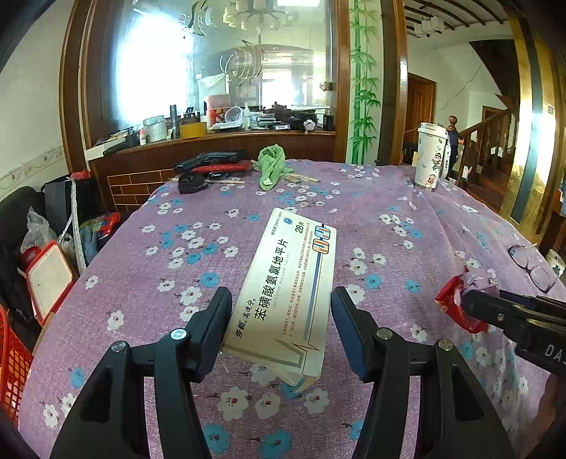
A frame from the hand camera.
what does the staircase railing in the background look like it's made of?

it looks like it's made of wood.

Which is closer to the camera if you compare the box located at column 288, row 294 and point column 428, row 263?

box located at column 288, row 294

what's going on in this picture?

a gripper's two black fingers are around a white medicine box above a table with a purple floral cloth, in a room with a big mirror and a wooden staircase behind.

